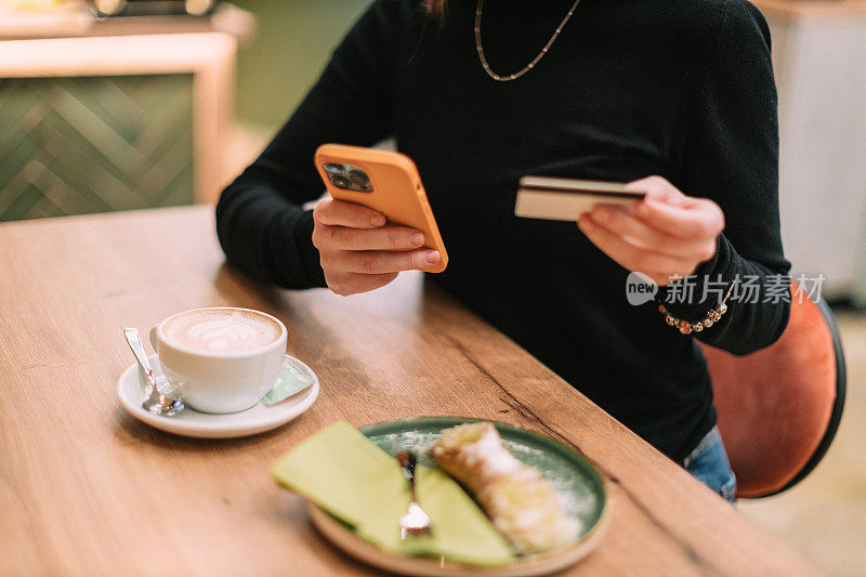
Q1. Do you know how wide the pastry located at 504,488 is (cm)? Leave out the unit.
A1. 4.2

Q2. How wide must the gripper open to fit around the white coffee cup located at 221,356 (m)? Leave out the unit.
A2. 0.099

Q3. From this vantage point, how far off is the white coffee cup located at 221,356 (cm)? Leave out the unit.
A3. 95.5

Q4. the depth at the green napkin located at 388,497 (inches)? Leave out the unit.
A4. 34.6

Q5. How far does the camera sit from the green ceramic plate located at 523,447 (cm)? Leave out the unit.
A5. 95.0

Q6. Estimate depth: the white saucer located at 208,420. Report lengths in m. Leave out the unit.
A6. 0.978

